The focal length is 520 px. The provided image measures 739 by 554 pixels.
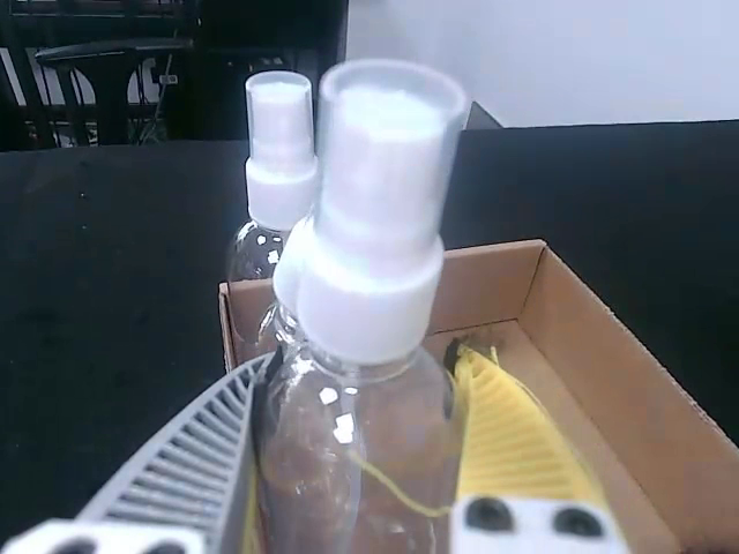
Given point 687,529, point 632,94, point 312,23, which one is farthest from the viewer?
point 312,23

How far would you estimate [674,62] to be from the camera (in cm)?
85.0

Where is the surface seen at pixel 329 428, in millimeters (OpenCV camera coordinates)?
(-5, 28, 95)

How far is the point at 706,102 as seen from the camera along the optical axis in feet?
2.661

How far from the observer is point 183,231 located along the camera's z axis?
1.140ft

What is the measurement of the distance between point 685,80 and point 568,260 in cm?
68.0

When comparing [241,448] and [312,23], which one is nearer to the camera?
[241,448]

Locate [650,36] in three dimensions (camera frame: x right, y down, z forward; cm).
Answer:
(49.7, -39.9, 88.7)

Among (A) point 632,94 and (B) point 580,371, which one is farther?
(A) point 632,94

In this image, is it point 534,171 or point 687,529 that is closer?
point 687,529

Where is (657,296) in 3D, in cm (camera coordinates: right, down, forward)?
(19.3, 1.5, 33.7)

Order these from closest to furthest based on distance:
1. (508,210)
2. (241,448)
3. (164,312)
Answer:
(241,448)
(164,312)
(508,210)

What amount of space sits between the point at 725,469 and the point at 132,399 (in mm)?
244

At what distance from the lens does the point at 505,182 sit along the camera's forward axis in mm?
436

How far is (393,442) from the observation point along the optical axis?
94 millimetres

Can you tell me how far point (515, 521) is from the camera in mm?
74

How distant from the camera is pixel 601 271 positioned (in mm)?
353

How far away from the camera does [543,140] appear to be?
50.3 centimetres

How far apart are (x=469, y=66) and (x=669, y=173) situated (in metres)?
1.102

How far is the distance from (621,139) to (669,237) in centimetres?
16.6

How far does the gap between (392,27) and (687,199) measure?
1.563m

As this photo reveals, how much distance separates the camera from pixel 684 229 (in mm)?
402

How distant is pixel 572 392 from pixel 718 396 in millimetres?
85
